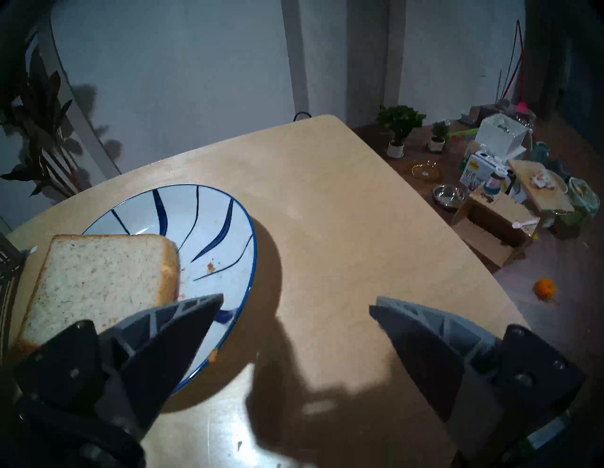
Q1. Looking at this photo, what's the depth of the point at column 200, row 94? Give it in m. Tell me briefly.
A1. The depth is 1.331 m.

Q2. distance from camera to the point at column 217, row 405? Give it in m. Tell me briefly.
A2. Its depth is about 0.137 m.

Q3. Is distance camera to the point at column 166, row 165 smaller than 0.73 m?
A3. Yes.

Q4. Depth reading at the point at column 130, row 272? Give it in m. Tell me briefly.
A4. I'd say 0.172 m.

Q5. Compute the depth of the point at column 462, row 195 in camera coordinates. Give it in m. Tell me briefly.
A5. Estimated at 1.216 m.

